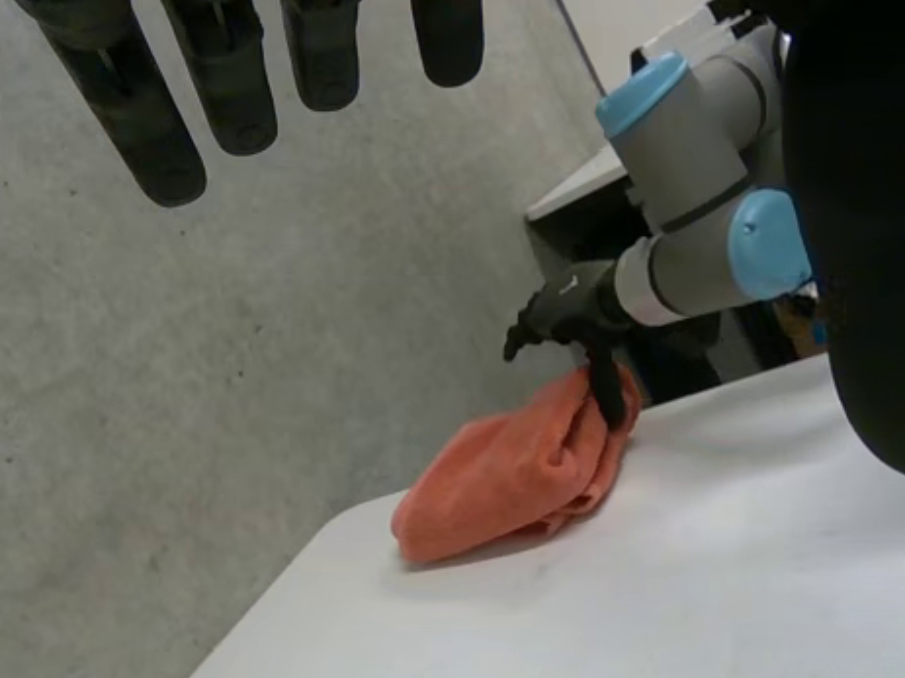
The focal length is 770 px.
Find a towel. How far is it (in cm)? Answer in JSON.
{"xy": [538, 466], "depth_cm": 57.9}
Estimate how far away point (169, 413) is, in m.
0.816
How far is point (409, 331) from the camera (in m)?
1.232
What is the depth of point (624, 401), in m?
0.650
